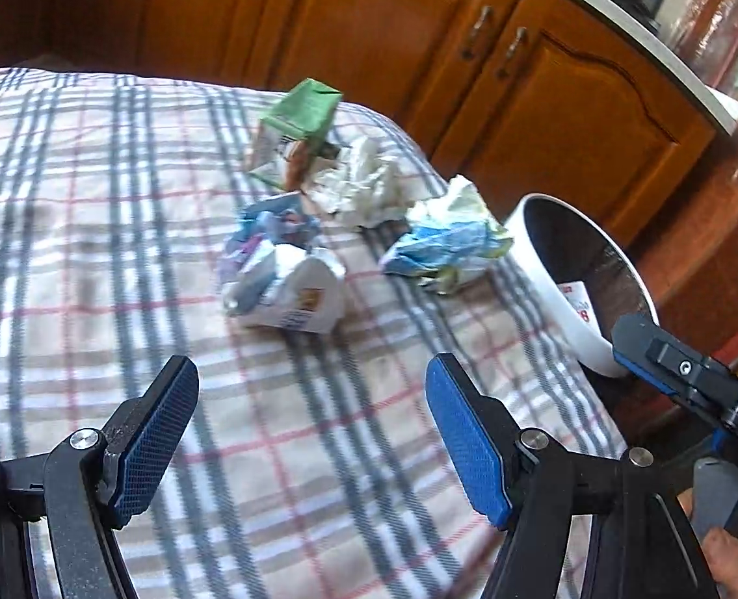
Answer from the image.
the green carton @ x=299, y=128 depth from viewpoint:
23.0 centimeters
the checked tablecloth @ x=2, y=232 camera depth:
14.0 centimeters
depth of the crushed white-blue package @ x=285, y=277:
15.6 centimeters
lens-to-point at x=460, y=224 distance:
21.5 centimeters
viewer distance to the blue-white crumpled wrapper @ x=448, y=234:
21.5 centimeters
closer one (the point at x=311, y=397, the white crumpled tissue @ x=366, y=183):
The point at x=311, y=397
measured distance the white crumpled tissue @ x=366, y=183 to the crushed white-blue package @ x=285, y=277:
10.3 centimeters
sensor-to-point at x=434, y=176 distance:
31.7 centimeters
